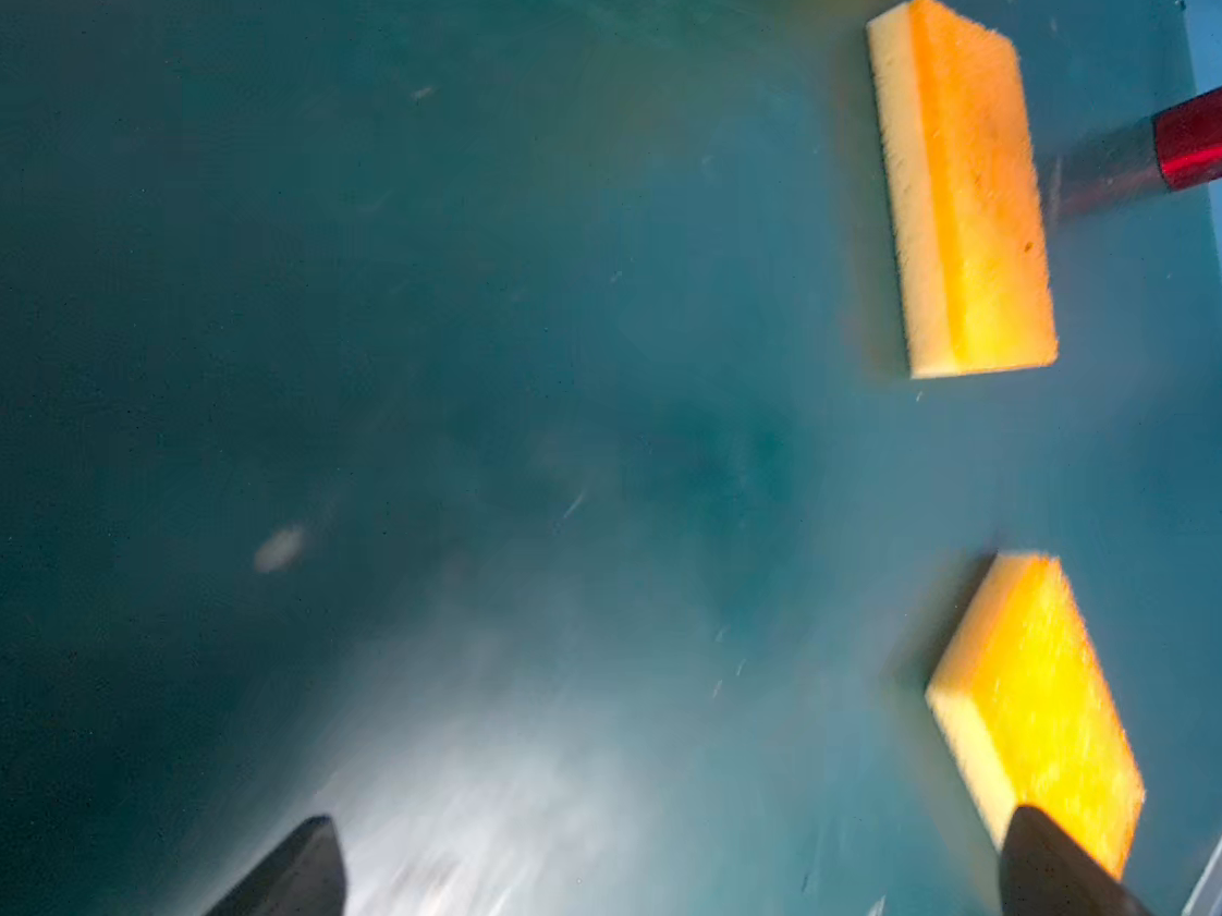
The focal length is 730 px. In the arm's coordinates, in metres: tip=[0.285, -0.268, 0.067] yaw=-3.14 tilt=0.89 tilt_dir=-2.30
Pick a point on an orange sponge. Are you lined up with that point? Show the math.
Orange sponge: pixel (966, 206)
Going straight down, the gripper lands at: (469, 746)
Gap right in the picture: about 0.152 m
Gap up in the picture: about 0.134 m
Picture right, in the arm's axes = (cos(yaw), sin(yaw)) = (cos(-3.14), sin(-3.14)) = (-1.000, -0.002)
Picture up, in the arm's axes = (-sin(yaw), cos(yaw)) = (0.002, -1.000)
Move = gap right * picture right + gap up * picture up = 0.152 * (-1.000, -0.002) + 0.134 * (0.002, -1.000) = (-0.152, -0.134) m
Target = tip + move = (0.285, -0.268) + (-0.152, -0.134) = (0.133, -0.402) m
Length of the move = sqrt((-0.152)^2 + (-0.134)^2) = 0.203 m
Lined up (within 0.02 m)? 0.203 >= 0.02, so no
